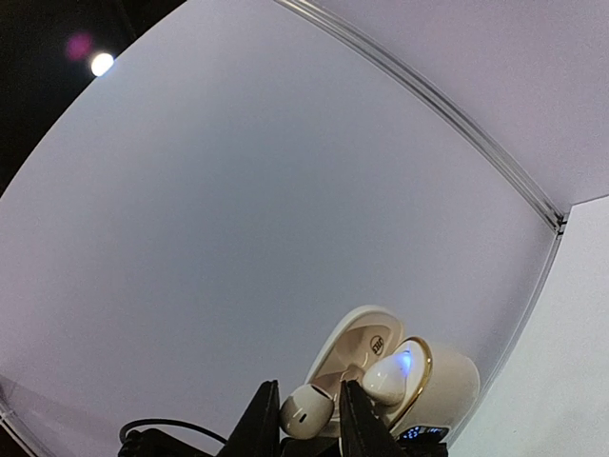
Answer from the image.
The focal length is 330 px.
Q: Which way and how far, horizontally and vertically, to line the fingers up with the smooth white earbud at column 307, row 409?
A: 1 millimetre to the left and 2 millimetres down.
